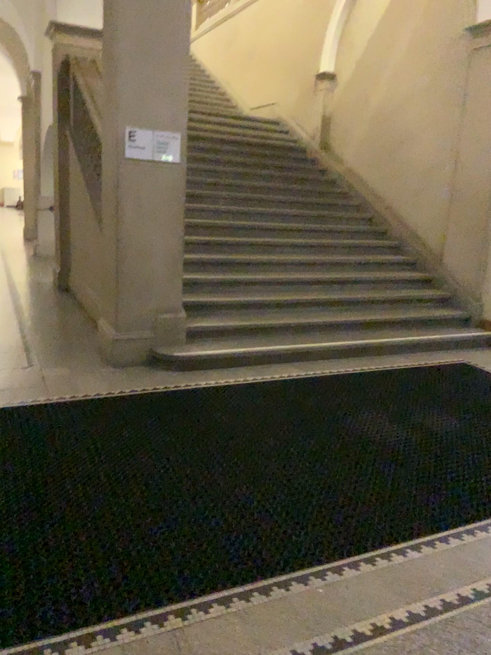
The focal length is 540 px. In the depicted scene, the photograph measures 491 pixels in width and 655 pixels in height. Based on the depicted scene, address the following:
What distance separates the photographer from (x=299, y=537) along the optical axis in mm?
2303

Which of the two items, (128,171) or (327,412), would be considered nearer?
(327,412)

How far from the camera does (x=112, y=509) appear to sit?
2.42 metres

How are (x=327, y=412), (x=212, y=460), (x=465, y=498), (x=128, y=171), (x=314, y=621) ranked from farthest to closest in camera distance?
(x=128, y=171) → (x=327, y=412) → (x=212, y=460) → (x=465, y=498) → (x=314, y=621)

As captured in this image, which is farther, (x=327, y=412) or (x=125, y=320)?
(x=125, y=320)

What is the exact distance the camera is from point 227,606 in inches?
74.8

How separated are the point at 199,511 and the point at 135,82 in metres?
3.07

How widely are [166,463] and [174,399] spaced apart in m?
0.94

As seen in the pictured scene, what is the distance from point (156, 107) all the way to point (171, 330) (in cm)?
184

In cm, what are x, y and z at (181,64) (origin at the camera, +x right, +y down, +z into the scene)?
(-47, -192, 406)

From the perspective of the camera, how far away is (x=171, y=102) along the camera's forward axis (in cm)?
404

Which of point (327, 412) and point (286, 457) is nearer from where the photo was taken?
point (286, 457)

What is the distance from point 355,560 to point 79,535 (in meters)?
1.13

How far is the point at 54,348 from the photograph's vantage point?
15.5 ft

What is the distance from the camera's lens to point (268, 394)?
4004 mm

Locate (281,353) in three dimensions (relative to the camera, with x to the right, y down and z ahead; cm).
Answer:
(33, 29, 485)

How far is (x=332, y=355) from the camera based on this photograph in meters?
4.91

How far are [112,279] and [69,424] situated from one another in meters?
1.47

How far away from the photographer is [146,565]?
6.80ft

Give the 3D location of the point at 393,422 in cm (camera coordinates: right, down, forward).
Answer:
(99, 68, 359)

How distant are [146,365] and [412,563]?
276 cm

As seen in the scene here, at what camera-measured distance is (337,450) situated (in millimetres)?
3146

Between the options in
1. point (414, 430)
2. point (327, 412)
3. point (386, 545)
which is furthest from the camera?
point (327, 412)
